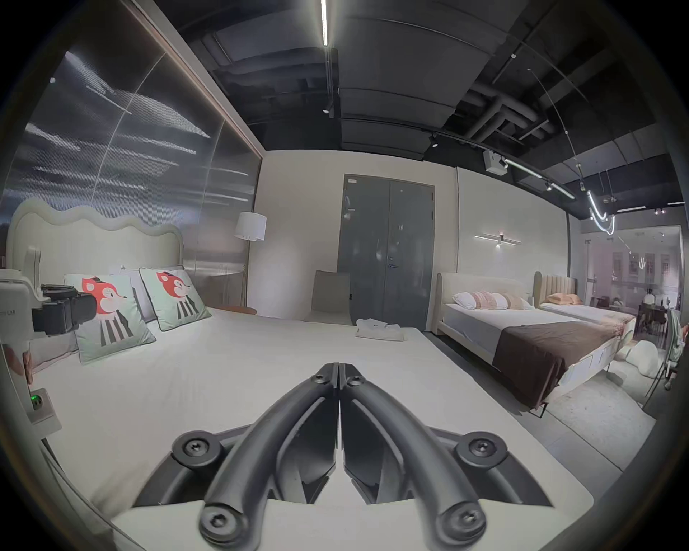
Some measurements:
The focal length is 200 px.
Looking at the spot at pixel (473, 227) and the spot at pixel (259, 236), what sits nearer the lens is the spot at pixel (259, 236).
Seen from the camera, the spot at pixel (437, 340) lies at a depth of 263 cm.
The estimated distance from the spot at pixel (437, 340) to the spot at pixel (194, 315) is 284 cm.
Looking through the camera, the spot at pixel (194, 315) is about 102 cm away.
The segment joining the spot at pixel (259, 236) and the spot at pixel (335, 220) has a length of 114 cm.
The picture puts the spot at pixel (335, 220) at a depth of 290 cm.
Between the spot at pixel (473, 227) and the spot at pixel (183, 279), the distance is 377 cm.
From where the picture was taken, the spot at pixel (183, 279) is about 108 cm away.
